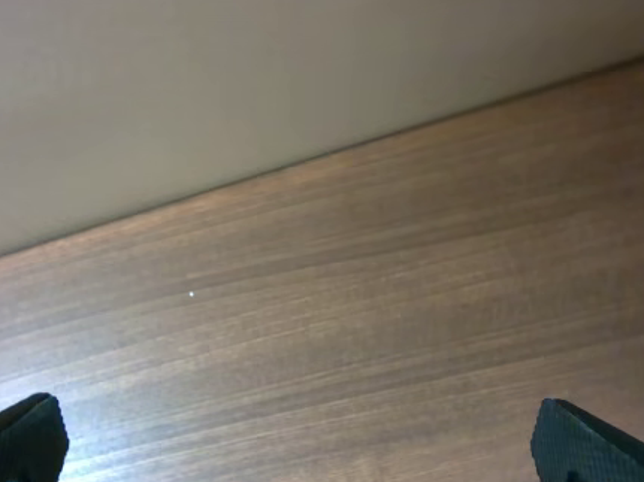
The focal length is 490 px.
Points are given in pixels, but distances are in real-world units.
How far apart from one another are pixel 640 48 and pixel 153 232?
0.540m

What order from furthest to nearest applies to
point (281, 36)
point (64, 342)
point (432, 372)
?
point (64, 342) > point (432, 372) > point (281, 36)

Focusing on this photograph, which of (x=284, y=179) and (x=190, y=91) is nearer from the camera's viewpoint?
(x=190, y=91)

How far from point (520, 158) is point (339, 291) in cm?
22.6

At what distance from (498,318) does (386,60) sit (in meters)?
0.245

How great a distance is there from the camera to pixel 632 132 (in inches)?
19.32

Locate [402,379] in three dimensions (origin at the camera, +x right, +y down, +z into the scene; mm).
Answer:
(69, 120, 419)

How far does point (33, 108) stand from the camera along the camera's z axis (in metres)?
0.361

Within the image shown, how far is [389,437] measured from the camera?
401mm

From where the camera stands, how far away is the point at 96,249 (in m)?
0.505

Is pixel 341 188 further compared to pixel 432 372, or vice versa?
pixel 341 188

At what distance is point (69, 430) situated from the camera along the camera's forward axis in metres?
0.433

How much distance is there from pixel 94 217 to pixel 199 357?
19.5cm

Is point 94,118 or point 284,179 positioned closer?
point 94,118

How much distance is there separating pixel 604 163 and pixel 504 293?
17.0cm

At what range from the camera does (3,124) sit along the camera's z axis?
36.5 cm

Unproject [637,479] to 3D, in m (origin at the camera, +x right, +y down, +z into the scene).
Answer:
(0.044, 0.033, 0.069)

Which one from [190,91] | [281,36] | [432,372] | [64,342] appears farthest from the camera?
[64,342]

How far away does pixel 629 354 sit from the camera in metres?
0.409

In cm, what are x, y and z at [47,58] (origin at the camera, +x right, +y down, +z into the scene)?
(-19.1, -12.7, 32.6)

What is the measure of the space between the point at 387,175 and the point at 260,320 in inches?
7.67

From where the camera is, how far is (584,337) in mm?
418

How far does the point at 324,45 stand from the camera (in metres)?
0.387
